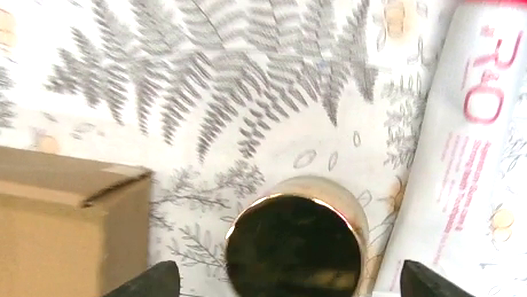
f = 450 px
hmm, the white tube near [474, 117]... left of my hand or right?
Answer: Right
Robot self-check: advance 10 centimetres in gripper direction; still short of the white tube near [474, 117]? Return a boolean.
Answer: False
